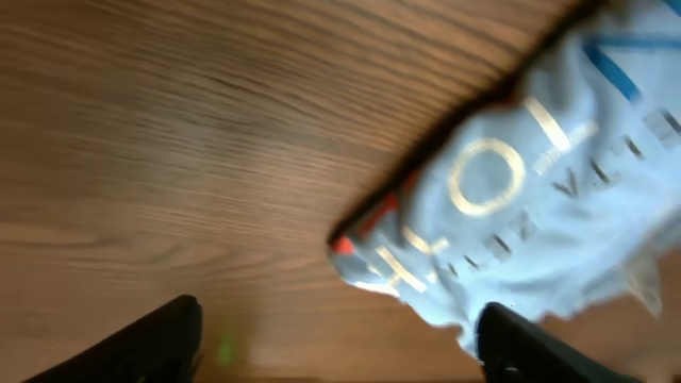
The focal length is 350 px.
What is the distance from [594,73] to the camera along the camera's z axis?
147 millimetres

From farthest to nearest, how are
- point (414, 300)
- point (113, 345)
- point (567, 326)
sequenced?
point (567, 326)
point (414, 300)
point (113, 345)

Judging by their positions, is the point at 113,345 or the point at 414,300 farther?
the point at 414,300

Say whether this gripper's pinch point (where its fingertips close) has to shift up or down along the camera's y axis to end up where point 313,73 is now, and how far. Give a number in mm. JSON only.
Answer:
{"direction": "up", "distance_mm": 85}

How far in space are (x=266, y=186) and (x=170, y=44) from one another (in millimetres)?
80

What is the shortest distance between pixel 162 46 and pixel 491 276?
0.197 metres

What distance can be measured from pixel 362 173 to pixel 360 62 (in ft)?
0.202

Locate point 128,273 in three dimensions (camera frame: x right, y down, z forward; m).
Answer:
(-0.134, 0.051, 0.216)

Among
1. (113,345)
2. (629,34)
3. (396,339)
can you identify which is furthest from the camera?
(396,339)

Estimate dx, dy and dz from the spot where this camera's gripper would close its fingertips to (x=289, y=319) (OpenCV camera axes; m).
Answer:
(-0.041, 0.069, 0.183)

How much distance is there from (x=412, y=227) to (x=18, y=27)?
7.16 inches

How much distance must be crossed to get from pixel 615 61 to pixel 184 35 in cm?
17.7

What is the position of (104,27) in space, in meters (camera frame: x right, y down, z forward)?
(-0.088, -0.062, 0.127)

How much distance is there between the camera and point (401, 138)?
0.179 m

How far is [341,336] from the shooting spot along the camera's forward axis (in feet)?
1.015

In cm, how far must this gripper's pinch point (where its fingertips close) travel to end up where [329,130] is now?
9.8

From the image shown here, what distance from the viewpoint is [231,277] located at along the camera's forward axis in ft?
0.761

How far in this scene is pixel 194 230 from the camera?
199 millimetres

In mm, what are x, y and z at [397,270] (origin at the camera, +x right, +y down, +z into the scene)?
(31, 44, 194)

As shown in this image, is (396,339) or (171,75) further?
(396,339)

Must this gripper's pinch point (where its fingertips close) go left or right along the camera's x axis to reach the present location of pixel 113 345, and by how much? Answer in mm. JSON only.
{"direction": "left", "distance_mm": 42}

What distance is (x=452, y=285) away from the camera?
0.201 metres

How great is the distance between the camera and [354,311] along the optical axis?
0.284 metres

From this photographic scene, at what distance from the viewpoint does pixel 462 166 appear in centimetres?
17.1

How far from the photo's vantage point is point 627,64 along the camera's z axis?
5.64 inches

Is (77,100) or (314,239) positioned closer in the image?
(77,100)

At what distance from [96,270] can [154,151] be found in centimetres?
10.3
